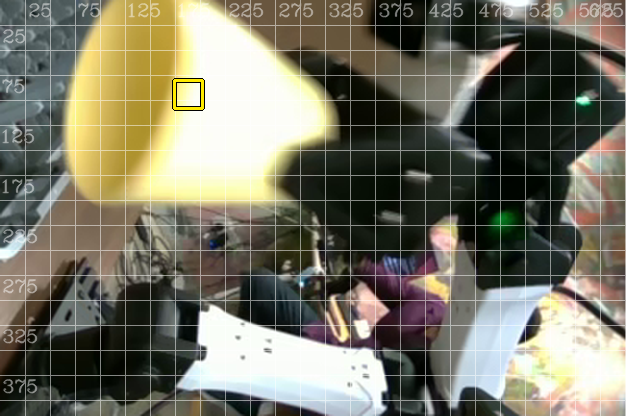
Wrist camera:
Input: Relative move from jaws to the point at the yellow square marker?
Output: left: 2.2 cm, up: 3.5 cm, forward: 9.0 cm
